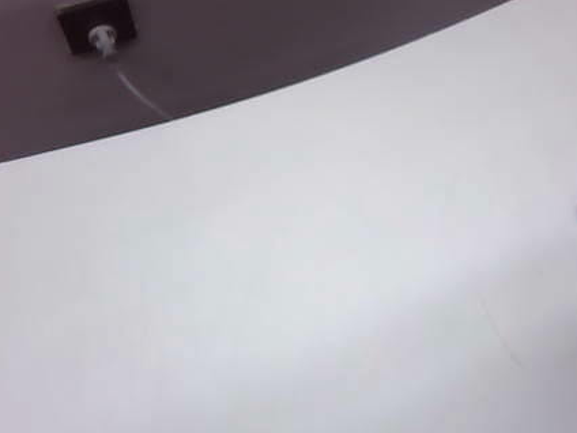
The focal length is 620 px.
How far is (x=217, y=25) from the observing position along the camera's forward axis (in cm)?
86.3

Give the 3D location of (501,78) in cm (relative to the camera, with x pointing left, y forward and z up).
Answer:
(-15.5, 45.1, 10.0)

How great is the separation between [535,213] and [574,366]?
10.5cm

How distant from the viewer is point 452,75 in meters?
0.449

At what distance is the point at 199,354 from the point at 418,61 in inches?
10.15

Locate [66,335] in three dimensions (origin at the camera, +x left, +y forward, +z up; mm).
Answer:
(130, 367, -70)

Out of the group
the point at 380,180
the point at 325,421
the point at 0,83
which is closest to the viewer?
the point at 325,421

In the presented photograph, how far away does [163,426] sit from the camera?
0.351 meters

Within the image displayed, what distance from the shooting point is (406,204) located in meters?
0.411

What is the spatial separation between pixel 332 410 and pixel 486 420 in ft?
0.307

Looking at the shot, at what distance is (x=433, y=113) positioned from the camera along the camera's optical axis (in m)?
0.438

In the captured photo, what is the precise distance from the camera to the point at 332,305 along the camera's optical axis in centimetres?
38.2

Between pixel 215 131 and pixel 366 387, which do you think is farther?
pixel 215 131

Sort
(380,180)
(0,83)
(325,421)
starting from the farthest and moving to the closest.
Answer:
1. (0,83)
2. (380,180)
3. (325,421)

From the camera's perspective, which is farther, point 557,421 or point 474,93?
point 474,93

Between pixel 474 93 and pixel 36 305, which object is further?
pixel 474 93

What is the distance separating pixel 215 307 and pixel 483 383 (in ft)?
0.562

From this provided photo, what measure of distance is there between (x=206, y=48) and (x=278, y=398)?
0.644 meters

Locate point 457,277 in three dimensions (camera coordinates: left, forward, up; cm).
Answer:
(-11.0, 39.3, -3.9)

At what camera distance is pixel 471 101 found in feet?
1.452

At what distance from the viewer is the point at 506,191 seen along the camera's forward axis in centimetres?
41.8

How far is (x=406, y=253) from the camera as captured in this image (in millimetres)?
397

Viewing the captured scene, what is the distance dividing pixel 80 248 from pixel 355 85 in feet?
0.704
